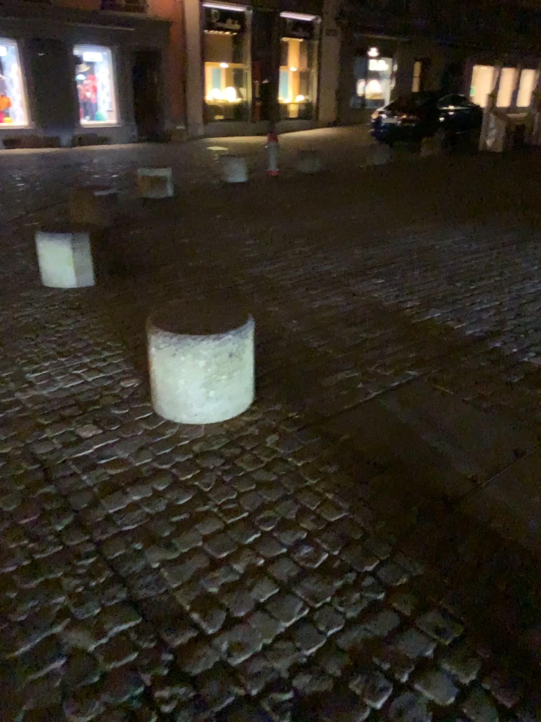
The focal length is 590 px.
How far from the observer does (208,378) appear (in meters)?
2.53

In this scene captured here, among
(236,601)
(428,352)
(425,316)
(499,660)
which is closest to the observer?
(499,660)

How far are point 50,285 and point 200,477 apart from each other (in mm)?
2643

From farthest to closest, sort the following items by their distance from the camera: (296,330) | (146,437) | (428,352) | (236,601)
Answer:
1. (296,330)
2. (428,352)
3. (146,437)
4. (236,601)

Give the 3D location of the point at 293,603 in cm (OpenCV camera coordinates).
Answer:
(7, 72, 171)

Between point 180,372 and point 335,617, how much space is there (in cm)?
120

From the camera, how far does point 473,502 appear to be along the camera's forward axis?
2119mm

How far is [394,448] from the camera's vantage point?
8.03 feet

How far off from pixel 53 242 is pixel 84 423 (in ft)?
7.17

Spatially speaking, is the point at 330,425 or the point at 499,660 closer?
the point at 499,660

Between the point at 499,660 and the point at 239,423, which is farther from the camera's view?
the point at 239,423

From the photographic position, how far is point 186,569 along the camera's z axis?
1834 millimetres

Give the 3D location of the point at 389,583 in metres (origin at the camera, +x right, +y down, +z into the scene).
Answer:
(0.36, 0.69, 1.77)

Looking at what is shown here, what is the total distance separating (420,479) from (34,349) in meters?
2.26

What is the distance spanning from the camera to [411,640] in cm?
159

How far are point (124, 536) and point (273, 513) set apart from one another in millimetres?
509

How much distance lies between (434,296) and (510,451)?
6.35 feet

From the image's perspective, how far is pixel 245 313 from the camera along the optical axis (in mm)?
3783

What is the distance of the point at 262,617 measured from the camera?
1.67 m

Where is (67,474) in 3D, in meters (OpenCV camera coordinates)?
(-0.78, 0.46, 2.28)

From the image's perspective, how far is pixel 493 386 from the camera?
9.63ft

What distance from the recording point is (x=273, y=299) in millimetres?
4102

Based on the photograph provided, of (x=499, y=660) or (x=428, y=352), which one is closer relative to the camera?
(x=499, y=660)
